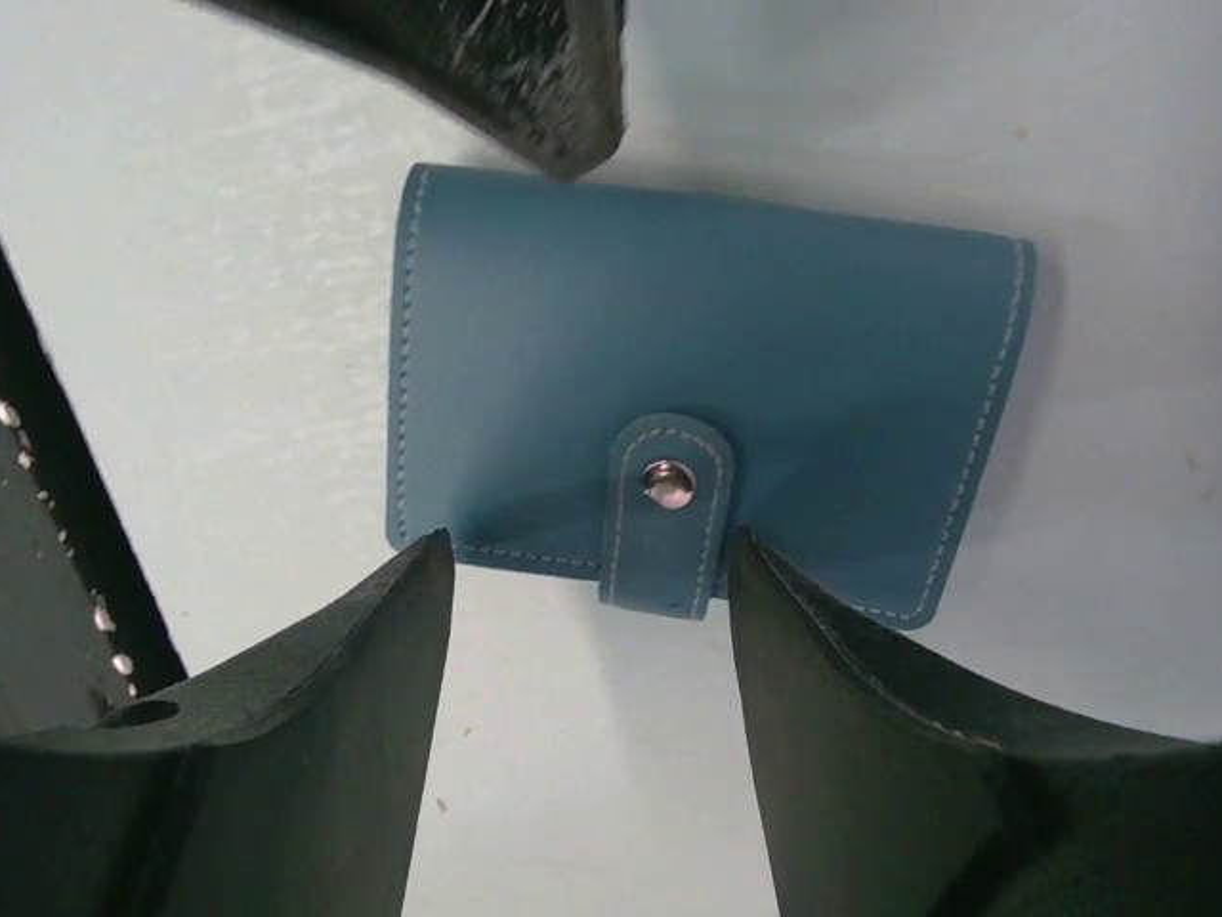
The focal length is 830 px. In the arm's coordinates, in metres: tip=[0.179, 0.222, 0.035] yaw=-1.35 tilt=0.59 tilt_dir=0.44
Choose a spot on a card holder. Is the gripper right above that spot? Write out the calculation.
Card holder: at (688, 367)
Spot straight below the gripper: (590, 547)
Error right in the image ~ 0.017 m
Error up in the image ~ 0.034 m
Image right, in the arm's axes = (cos(yaw), sin(yaw)) = (cos(-1.35), sin(-1.35)) = (0.219, -0.976)
Image up, in the arm's axes = (-sin(yaw), cos(yaw)) = (0.976, 0.219)
Move = error right * image right + error up * image up = 0.017 * (0.219, -0.976) + 0.034 * (0.976, 0.219) = (0.037, -0.009) m
Target = tip + move = (0.179, 0.222) + (0.037, -0.009) = (0.216, 0.213) m
Distance to move = sqrt(0.037**2 + (-0.009)**2) = 0.038 m
Lined up (within 0.02 m)? 0.038 >= 0.02, so no
